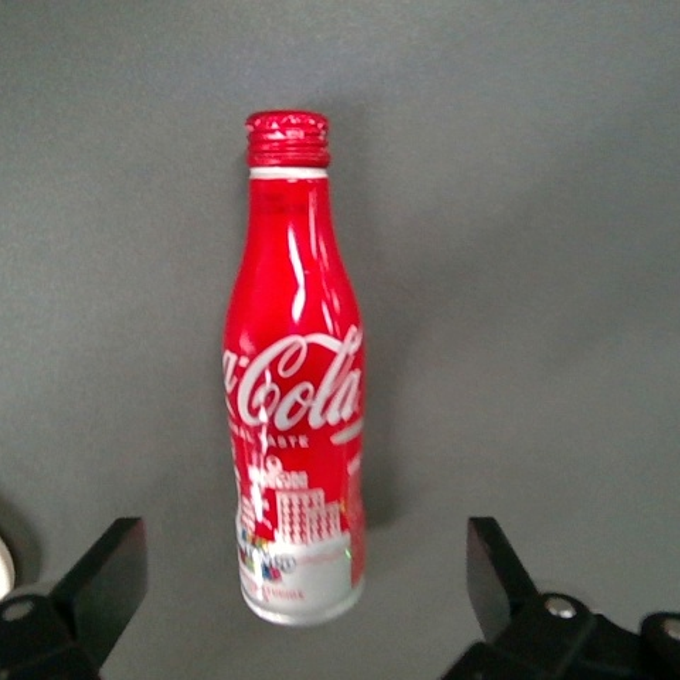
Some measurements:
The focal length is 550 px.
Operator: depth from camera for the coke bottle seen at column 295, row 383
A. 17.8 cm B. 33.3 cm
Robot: A
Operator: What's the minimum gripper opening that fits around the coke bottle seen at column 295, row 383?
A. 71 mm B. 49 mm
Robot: B
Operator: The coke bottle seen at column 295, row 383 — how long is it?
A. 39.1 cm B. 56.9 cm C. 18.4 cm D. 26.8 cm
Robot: C
